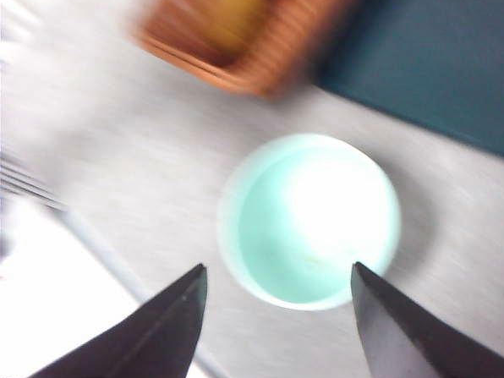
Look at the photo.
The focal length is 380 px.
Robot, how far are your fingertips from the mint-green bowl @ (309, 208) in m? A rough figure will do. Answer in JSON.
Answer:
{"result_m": 0.20}
